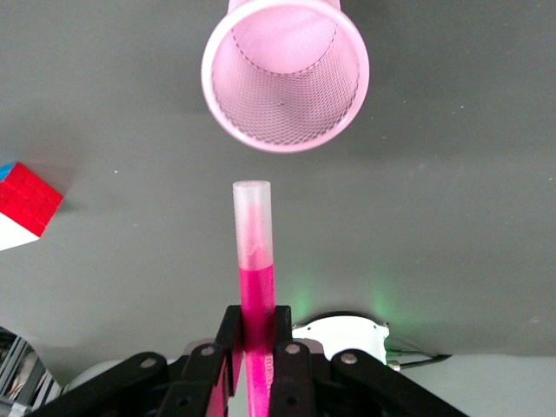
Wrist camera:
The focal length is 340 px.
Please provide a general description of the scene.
A black gripper at the bottom of the view grasps a slender, upright object above a plain grey surface. A round, open container with mesh walls lies ahead of it, and part of a cube is visible on the left. A smooth, pale object and a shiny, striped item are partly visible near the lower edge.

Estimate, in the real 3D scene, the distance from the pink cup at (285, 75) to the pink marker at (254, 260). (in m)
Around 0.183 m.

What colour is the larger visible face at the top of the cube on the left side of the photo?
The larger upper face of the cube is red.

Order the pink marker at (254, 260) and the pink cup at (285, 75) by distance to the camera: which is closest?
The pink marker.

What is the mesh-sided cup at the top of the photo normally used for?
Holding pens and similar stationery.

